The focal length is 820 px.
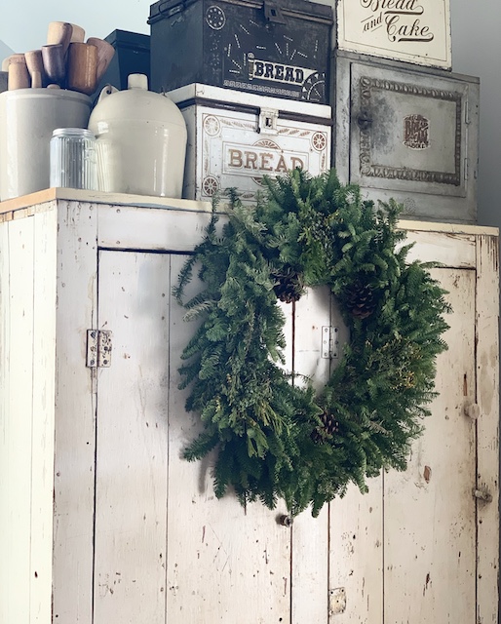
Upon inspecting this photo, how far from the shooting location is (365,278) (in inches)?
63.5

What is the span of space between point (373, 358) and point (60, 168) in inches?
27.5

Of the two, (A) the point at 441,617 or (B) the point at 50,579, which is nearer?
(B) the point at 50,579

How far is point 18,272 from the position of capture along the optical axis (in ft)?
5.17

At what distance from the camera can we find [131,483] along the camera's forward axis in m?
1.49

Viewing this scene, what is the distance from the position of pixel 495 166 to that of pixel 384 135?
0.51 metres

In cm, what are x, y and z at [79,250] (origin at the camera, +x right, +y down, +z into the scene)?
(-30, -11, 143)

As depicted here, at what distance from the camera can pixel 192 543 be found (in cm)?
156

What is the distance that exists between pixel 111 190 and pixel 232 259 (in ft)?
0.92

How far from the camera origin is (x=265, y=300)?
151 cm

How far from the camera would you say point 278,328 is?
1.52 metres

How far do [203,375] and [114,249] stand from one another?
0.28 m

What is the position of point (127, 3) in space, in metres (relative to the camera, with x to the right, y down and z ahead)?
(-0.39, -0.97, 2.57)

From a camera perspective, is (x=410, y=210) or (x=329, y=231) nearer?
(x=329, y=231)

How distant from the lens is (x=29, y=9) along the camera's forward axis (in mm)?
2396

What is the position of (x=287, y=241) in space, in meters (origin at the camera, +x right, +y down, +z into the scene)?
(0.07, -0.13, 1.52)

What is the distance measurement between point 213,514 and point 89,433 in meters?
0.31

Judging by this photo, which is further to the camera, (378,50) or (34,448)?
(378,50)

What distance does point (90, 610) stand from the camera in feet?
4.75

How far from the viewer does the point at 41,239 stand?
57.9 inches

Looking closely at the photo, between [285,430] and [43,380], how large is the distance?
0.45m
